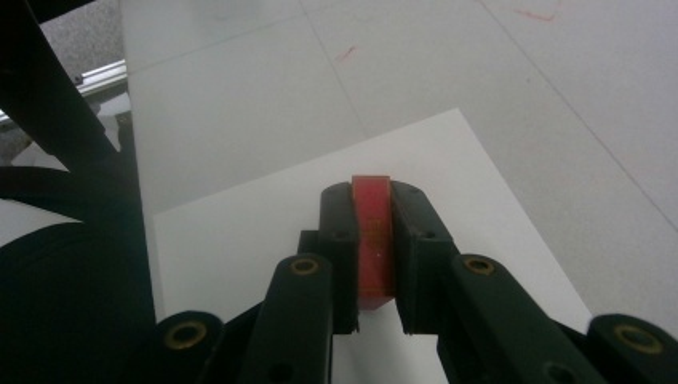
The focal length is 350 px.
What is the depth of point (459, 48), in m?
0.179
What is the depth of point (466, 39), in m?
0.181
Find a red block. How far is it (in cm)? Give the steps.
Position in the image: (370, 188)
Endpoints: (370, 176), (376, 308)
Apparent size = sqrt((376 - 370)**2 + (308 - 176)**2) = 132 px
Actual size ~ 3.9 cm
Depth = focal length * actual size / apparent size = 350 * 3.9 / 132 = 10.3 cm
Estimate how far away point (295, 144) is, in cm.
16.3
